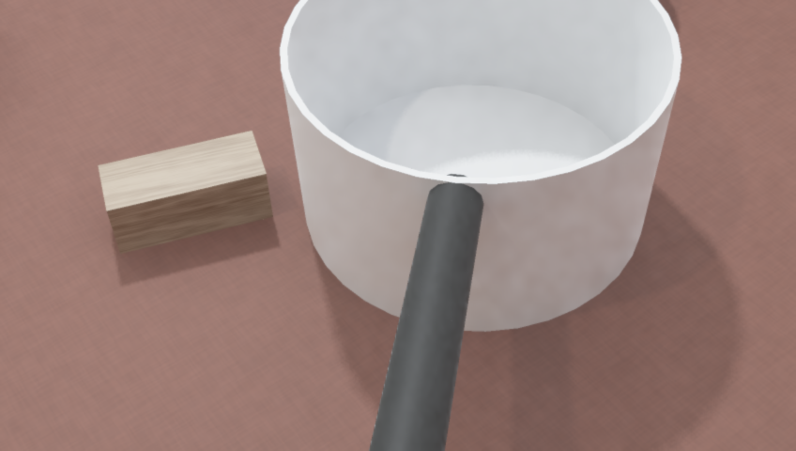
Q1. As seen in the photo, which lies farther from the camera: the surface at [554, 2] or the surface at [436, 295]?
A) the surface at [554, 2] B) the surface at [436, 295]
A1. A

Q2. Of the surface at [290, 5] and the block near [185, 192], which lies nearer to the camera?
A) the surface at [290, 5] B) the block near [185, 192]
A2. B

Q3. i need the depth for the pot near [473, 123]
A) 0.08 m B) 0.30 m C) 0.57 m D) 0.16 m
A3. C

